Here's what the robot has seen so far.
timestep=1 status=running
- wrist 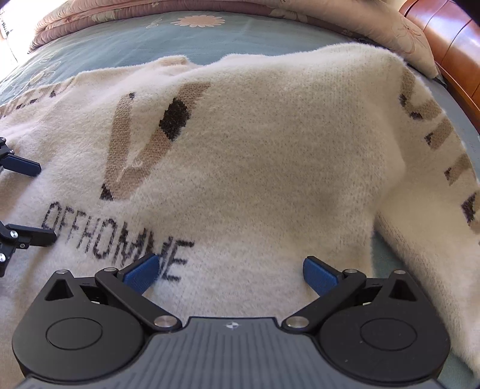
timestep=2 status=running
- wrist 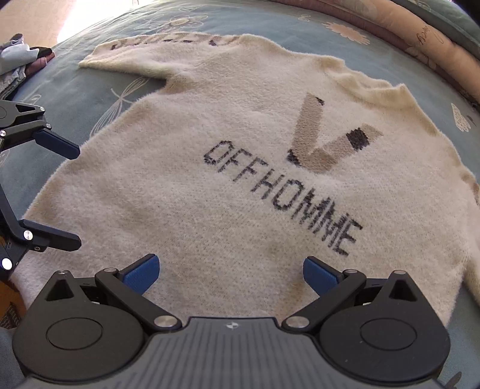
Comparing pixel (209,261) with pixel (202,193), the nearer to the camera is pixel (209,261).
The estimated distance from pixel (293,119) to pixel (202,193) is 5 inches.
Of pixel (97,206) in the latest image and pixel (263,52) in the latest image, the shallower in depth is pixel (97,206) in the latest image.
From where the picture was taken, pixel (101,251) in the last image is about 6 inches away.
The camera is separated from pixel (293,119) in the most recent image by 9 inches.
